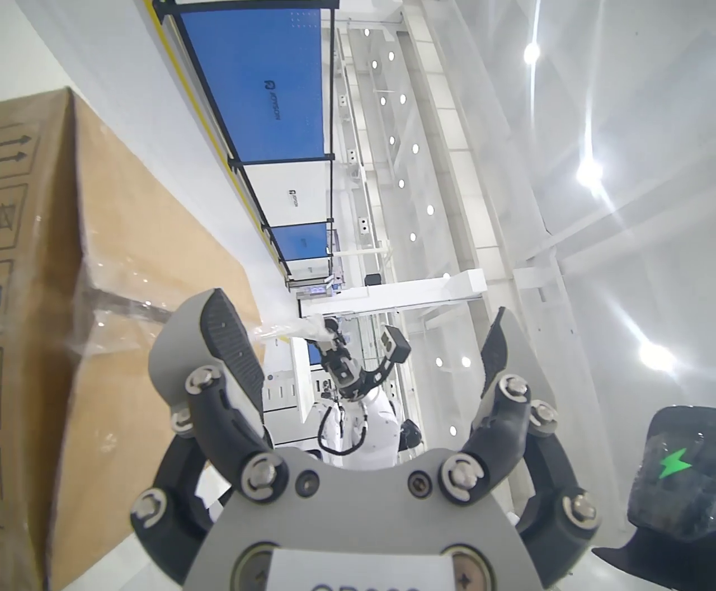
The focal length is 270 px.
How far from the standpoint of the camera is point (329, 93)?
2417 millimetres

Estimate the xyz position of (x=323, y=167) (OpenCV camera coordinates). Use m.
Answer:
(-0.513, -1.594, 3.281)

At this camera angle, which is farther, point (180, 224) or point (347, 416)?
point (347, 416)

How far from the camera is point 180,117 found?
1862 mm

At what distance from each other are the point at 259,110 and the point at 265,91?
0.684 ft

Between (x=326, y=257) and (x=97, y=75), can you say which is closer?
(x=97, y=75)

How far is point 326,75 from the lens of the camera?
2.268 m

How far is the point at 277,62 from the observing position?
2046 millimetres

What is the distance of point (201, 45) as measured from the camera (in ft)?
5.964

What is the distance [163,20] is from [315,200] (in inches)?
95.66

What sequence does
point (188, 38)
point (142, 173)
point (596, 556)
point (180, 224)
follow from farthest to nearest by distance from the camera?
point (188, 38), point (596, 556), point (180, 224), point (142, 173)

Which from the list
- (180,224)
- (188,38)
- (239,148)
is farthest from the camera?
(239,148)

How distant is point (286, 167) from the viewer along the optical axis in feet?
10.432

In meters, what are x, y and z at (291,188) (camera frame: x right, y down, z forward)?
(-0.991, -1.443, 3.557)

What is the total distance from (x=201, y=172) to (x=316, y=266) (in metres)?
4.317

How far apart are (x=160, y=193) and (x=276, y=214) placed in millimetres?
4240

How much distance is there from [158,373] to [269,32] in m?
2.695

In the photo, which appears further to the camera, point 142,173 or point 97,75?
point 97,75

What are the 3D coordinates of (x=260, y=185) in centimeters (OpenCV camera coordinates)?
(-134.1, -142.0, 339.7)

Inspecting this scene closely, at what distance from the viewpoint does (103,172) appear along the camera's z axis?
0.143 meters

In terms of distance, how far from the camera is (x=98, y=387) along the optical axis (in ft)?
0.421

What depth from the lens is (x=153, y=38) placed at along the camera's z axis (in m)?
1.514

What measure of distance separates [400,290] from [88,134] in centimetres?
594.8
